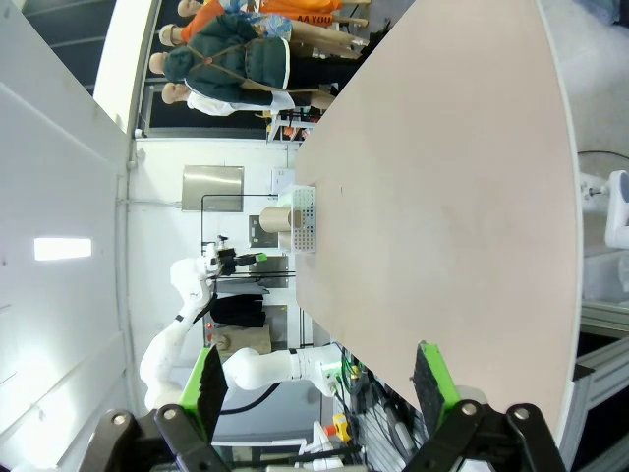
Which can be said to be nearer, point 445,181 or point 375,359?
point 445,181

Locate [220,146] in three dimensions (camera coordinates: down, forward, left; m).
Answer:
(-1.274, 4.198, 1.197)

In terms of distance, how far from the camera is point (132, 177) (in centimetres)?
384.6

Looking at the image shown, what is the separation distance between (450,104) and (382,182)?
0.710 ft

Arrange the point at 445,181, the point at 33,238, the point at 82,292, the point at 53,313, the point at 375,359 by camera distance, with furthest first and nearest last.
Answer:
1. the point at 82,292
2. the point at 53,313
3. the point at 33,238
4. the point at 375,359
5. the point at 445,181

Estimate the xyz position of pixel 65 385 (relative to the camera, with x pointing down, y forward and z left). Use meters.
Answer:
(1.072, 2.143, 1.966)

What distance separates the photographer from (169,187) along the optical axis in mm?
3990

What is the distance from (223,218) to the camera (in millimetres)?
4172

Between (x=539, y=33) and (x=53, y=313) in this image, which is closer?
(x=539, y=33)

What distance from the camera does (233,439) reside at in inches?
162.43

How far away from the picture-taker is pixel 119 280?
351.0 cm

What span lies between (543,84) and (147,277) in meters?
4.283

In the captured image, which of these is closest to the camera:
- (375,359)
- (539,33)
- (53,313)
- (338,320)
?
(539,33)

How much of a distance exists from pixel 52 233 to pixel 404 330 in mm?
2641

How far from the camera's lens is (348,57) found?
236.9cm

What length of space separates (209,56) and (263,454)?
208.9cm

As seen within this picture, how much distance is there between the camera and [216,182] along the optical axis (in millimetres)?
4168

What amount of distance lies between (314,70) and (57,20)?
444.5 cm

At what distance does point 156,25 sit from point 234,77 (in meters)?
3.181

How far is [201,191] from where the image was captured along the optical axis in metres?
4.109

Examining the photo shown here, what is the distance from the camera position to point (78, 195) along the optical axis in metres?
2.522

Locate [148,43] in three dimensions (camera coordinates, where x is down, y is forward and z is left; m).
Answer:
(-2.701, 3.788, 2.217)

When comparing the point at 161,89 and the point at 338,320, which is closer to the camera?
the point at 338,320
